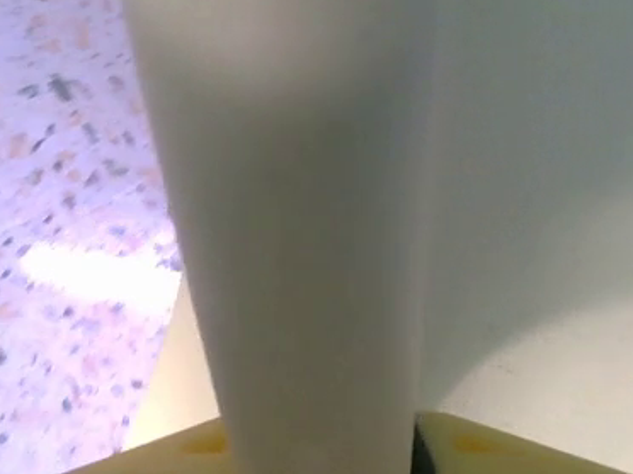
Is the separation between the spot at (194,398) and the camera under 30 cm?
Yes.
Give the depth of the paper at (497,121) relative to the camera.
Around 11.3 cm.
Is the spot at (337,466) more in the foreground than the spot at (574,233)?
Yes.
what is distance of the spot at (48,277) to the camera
Around 13.4 cm.
